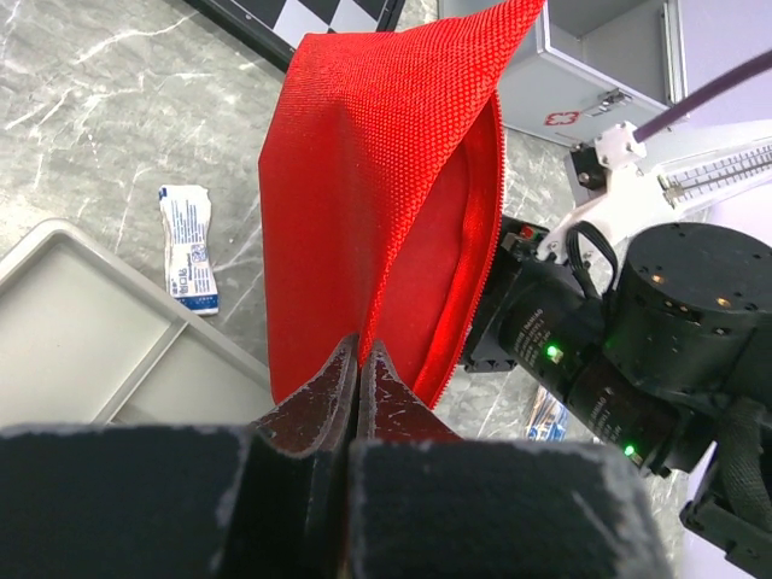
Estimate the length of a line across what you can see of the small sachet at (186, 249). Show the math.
Physical size ≈ 2.5 cm
Edge pixels: (164, 252), (206, 248)
Size in the image = sqrt((206 - 164)^2 + (252 - 248)^2) = 42 px
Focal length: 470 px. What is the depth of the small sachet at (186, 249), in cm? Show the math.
Distance from the camera = focal length * physical size / size in the image = 470 * 2.5 / 42 = 28.0 cm
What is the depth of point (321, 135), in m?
0.16
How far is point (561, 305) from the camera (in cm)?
26.1
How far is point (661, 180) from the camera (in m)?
0.56
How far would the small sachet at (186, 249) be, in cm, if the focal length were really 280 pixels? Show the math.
Distance from the camera = focal length * physical size / size in the image = 280 * 2.5 / 42 = 16.7 cm
